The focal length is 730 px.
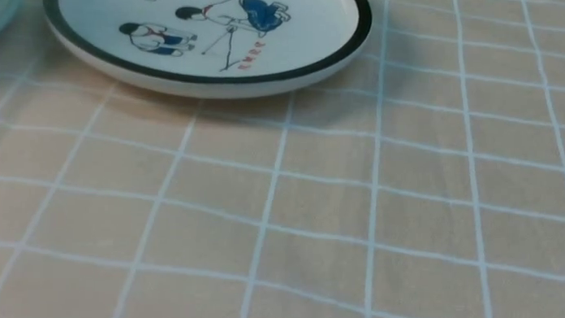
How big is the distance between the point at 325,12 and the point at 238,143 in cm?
14.1

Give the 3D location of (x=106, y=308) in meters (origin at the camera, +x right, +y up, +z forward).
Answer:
(-0.069, -0.058, 0.283)

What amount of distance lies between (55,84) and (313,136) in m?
0.142

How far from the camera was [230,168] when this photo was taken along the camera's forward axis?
1.181 feet

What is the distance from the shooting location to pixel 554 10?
1.761ft

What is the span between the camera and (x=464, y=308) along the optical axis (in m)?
0.305

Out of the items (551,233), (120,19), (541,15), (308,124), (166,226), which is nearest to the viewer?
(166,226)

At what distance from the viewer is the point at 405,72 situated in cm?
44.9

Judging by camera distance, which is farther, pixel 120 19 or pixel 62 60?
pixel 120 19

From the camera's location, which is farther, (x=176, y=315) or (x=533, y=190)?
(x=533, y=190)

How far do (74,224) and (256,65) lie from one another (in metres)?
0.158

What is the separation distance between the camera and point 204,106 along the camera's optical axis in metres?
0.399

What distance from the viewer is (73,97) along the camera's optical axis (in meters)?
0.392

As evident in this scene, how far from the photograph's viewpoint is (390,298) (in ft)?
0.998

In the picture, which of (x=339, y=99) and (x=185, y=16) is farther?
(x=185, y=16)

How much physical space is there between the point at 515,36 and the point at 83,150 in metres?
0.299

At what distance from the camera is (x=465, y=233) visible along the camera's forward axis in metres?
0.342

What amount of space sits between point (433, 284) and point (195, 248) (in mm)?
103

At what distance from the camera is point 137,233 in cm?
31.8

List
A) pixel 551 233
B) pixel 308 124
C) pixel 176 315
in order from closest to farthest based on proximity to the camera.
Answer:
pixel 176 315 → pixel 551 233 → pixel 308 124

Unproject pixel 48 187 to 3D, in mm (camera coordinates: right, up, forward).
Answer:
(-107, -13, 334)

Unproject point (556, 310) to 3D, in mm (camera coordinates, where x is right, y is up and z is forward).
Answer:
(115, -64, 311)

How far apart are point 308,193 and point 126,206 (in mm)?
86
